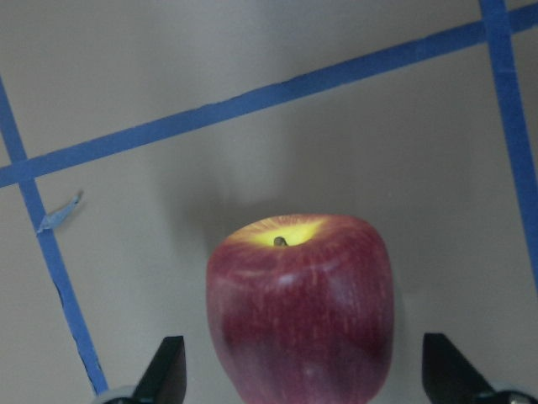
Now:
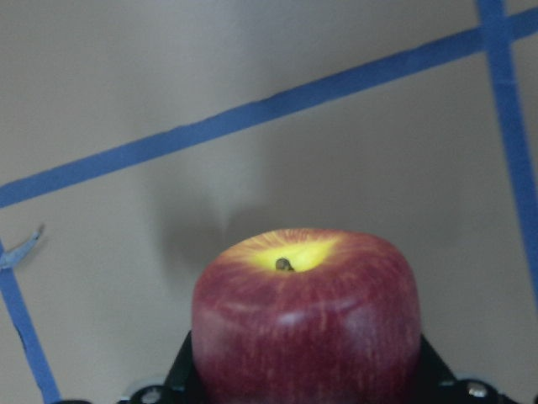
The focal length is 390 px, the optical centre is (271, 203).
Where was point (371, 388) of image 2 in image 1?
moved
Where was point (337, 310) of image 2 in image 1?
moved
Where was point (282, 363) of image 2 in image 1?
moved
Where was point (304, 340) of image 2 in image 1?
moved
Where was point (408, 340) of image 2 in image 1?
on the gripper
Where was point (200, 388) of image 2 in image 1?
on the gripper
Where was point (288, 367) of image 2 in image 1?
moved
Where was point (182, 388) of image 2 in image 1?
on the gripper
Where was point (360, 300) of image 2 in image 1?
moved
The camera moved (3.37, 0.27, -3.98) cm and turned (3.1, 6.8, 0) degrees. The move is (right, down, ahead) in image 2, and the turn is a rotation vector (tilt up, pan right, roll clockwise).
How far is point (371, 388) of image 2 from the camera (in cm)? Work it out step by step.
Match in image 1: it moved, so can't triangulate
Depth ≈ 12.3 cm
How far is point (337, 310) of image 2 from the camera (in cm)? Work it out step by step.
Match in image 1: it moved, so can't triangulate
Depth ≈ 12.8 cm
